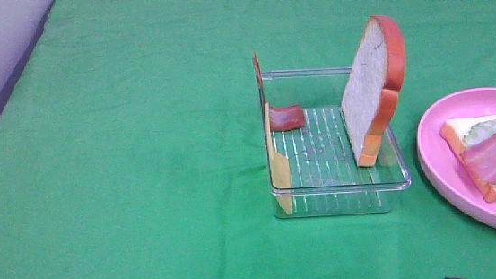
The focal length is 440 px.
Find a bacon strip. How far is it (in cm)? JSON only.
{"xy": [490, 161], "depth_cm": 45.5}
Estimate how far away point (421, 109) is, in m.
0.558
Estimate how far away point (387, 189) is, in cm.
41.6
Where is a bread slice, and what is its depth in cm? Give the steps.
Location: (378, 67)
Edges: (354, 151), (394, 20)
Apparent size = sqrt((394 - 354)^2 + (151 - 20)^2) = 137 px
Actual size ≈ 13.9 cm
Depth = focal length * actual size / apparent size = 440 * 13.9 / 137 = 44.6 cm
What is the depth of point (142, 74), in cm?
60.3
